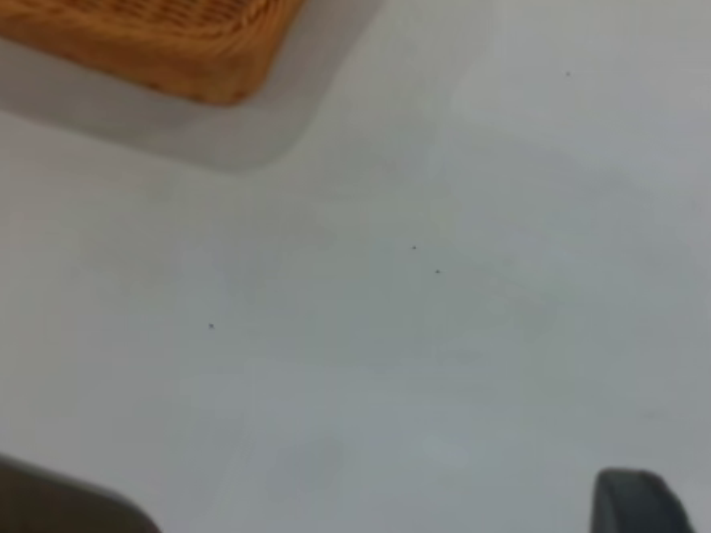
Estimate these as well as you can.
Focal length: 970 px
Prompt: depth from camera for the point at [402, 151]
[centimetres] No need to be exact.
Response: About 49 cm.

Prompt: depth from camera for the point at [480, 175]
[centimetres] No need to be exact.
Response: About 49 cm.

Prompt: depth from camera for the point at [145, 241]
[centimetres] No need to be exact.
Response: About 47 cm.

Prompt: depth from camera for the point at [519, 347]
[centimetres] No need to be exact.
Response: About 45 cm.

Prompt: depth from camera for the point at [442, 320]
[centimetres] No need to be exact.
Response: About 45 cm.

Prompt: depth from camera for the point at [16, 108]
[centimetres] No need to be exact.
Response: About 50 cm.

